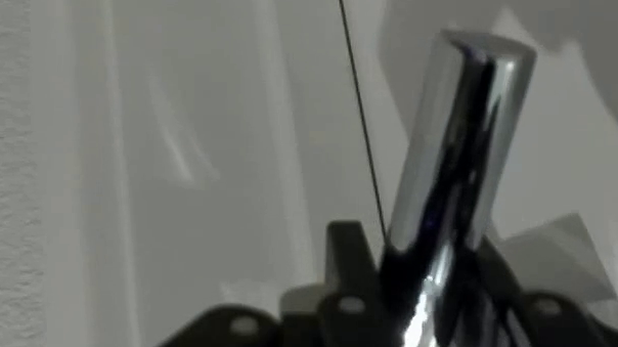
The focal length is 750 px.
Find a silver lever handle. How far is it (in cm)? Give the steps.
Location: (480, 63)
Endpoints: (399, 188), (490, 214)
Apparent span = √((490 - 399)² + (214 - 188)²) = 95 px
Actual span ≈ 1.8 cm
Depth = focal length × actual span / apparent span = 750 × 1.8 / 95 = 14.2 cm
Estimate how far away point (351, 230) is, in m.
0.160
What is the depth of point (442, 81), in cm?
13.6
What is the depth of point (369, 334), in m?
0.118
